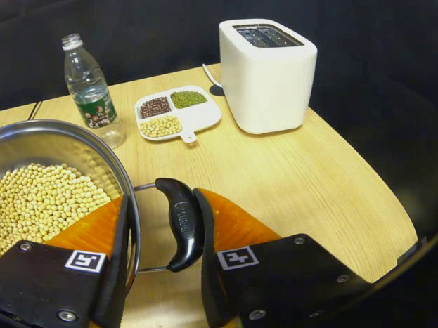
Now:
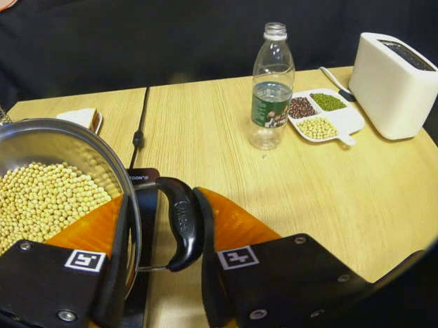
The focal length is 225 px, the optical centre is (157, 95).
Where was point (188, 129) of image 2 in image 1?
hidden
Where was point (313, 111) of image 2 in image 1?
[167, 109]
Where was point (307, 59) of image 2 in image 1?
[194, 58]
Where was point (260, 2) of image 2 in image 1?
[133, 9]
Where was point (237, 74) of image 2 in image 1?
[118, 80]
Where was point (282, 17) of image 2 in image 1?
[157, 21]
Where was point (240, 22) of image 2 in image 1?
[112, 31]
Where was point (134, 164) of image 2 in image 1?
hidden
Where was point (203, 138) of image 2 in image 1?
hidden
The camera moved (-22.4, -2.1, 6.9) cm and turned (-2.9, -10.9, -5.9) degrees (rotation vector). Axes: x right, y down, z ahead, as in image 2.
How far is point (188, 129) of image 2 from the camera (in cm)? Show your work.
In image 1: hidden, so can't triangulate
Depth by eye ≈ 46.9 cm
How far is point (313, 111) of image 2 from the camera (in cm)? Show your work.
In image 1: (167, 109)
Lens distortion: too large to triangulate
Depth by eye ≈ 38.8 cm
